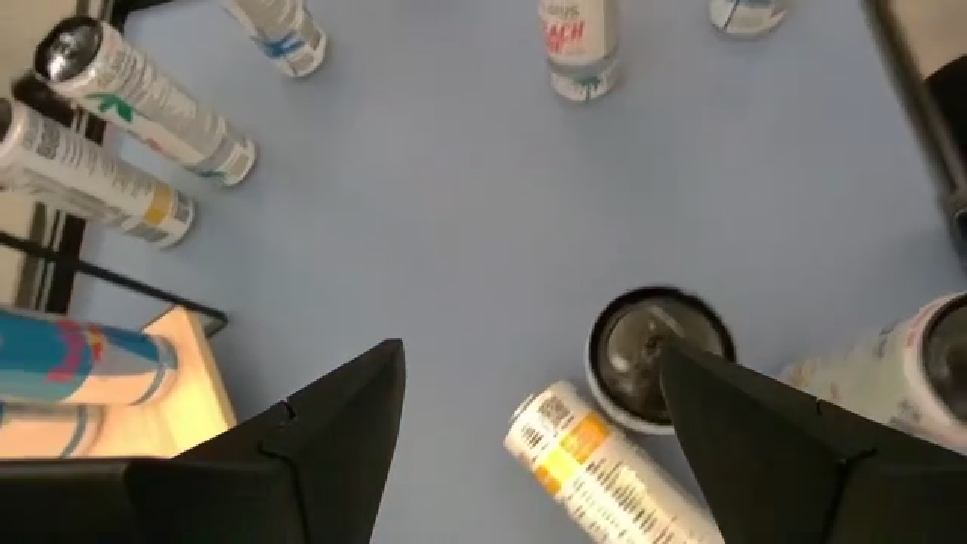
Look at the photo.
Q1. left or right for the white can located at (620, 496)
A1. right

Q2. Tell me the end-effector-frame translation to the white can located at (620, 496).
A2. 0.062 m right; 0.148 m down; 0.112 m forward

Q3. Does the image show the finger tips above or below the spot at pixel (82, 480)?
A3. above

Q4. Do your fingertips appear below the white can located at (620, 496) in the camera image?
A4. no

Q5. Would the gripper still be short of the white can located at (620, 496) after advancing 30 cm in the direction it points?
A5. no

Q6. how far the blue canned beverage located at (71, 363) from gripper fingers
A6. 0.320 m

